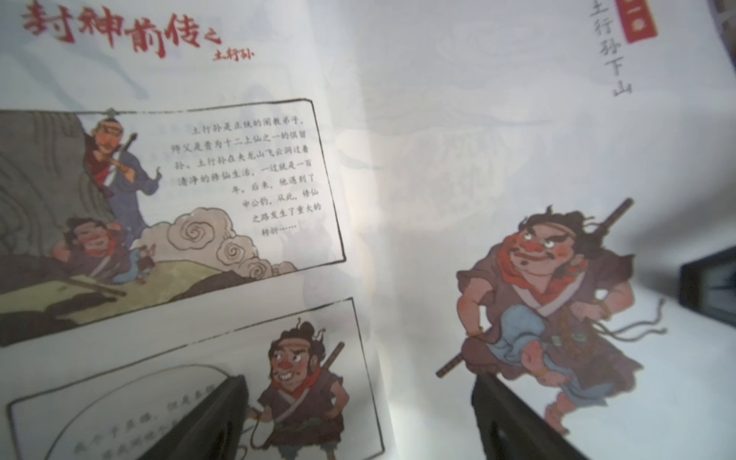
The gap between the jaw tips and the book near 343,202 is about 0.071 m.
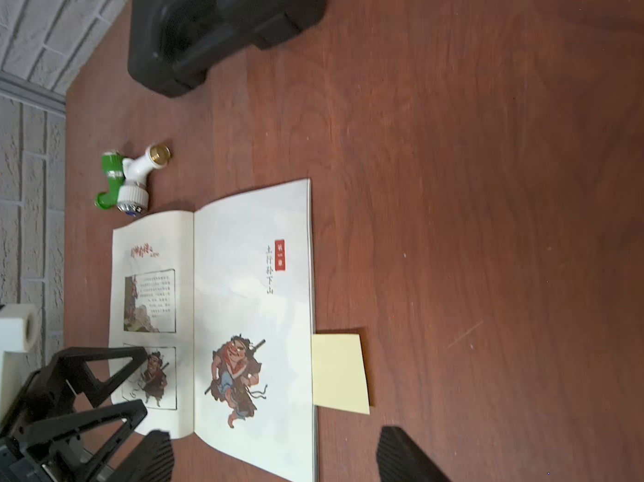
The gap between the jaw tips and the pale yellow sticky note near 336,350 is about 0.150 m.
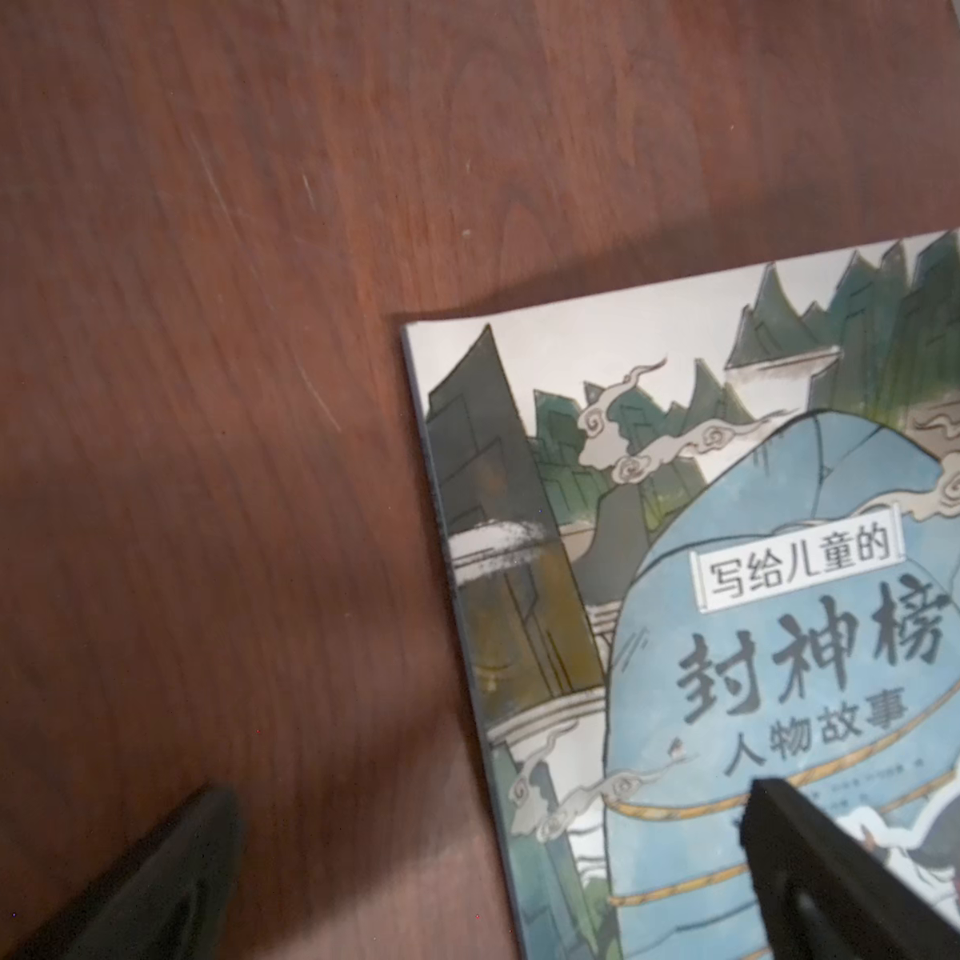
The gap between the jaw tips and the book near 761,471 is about 0.101 m.
